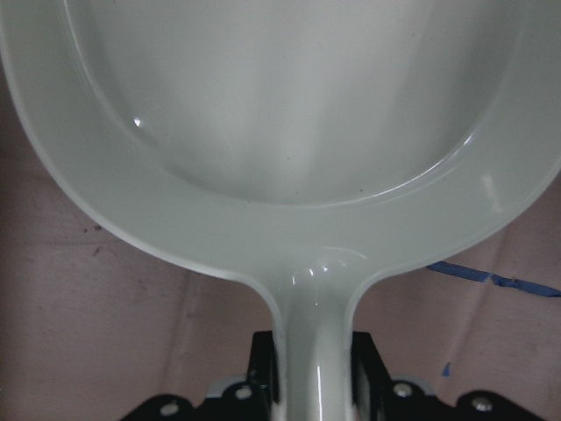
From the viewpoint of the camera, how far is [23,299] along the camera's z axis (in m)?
0.331

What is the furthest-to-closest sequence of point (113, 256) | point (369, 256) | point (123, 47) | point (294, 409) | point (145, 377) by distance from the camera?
point (145, 377) > point (113, 256) > point (123, 47) > point (369, 256) > point (294, 409)

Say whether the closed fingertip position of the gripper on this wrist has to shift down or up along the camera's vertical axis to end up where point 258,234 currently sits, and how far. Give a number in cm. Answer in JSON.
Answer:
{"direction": "up", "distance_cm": 4.6}

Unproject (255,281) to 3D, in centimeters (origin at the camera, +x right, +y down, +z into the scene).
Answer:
(-1.1, 2.8, 16.3)

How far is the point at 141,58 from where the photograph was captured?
0.651 ft

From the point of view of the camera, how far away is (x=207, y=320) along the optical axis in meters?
0.348

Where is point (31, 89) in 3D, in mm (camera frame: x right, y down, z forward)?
(-95, -46, 155)

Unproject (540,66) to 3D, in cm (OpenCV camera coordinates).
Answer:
(11.3, -6.3, 17.8)

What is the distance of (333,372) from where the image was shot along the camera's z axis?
0.459ft

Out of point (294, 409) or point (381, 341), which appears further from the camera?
point (381, 341)

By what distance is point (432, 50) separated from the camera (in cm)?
20.2

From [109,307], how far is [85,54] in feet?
0.725

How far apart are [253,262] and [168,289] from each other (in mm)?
191

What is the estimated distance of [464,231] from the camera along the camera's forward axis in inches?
6.66

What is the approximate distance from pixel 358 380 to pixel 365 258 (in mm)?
51

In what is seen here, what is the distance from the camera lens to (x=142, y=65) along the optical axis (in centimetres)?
19.9

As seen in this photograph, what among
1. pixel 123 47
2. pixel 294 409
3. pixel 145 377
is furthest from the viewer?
pixel 145 377

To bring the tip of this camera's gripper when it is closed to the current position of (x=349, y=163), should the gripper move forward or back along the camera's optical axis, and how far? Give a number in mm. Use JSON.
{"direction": "forward", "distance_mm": 58}

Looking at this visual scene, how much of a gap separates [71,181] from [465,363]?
369 millimetres

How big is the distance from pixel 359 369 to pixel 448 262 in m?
0.248

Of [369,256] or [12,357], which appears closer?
[369,256]

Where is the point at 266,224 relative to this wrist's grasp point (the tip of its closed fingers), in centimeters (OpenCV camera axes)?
(-2.0, -5.1, 4.1)

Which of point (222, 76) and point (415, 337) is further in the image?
point (415, 337)

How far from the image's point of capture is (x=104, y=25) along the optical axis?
19.0 centimetres

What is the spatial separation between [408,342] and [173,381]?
21.3cm

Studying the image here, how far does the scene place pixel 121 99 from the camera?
0.642ft

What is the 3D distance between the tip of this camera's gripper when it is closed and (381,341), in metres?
0.228
